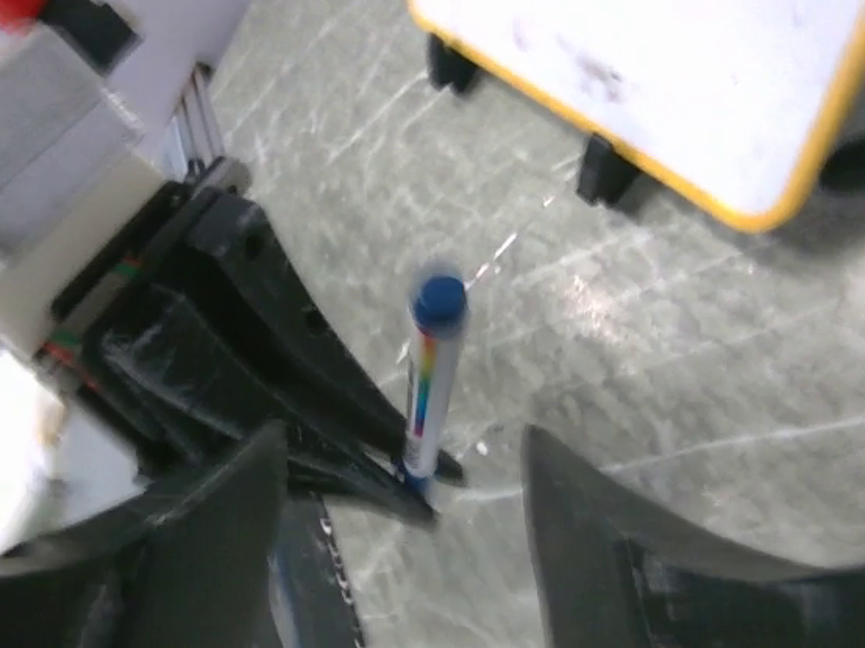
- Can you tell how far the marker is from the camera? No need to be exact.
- Its depth is about 11 centimeters.
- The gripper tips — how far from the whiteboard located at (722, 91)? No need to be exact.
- The gap is 17 centimeters.
